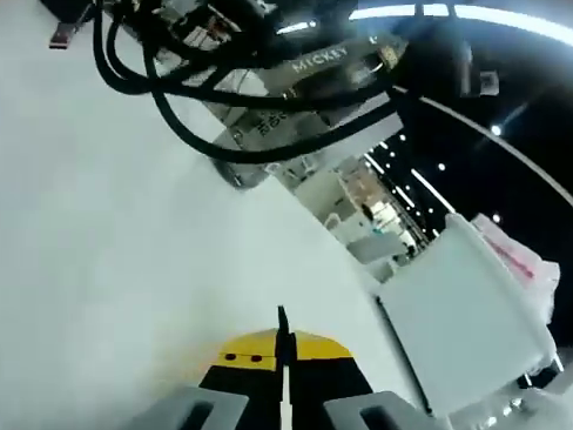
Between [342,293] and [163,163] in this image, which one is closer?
[163,163]

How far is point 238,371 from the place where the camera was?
68 mm

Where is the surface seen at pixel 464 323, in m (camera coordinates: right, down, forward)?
(0.347, 0.216, 0.360)

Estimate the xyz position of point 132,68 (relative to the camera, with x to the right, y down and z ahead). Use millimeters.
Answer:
(-176, -163, 203)

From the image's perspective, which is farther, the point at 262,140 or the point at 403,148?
the point at 403,148

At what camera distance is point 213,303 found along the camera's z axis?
0.132 meters

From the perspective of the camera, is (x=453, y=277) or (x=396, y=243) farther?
(x=396, y=243)

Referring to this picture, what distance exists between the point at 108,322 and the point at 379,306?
57.7cm

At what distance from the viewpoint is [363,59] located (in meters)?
0.190

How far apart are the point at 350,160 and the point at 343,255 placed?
12.298 ft

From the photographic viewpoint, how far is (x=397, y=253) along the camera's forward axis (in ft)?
5.218

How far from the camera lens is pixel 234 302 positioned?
148mm

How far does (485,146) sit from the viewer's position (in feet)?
8.807

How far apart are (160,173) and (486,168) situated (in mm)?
4295

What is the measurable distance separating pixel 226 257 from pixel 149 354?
0.098 metres

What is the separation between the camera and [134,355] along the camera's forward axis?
72mm

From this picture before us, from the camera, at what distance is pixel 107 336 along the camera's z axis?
67 mm
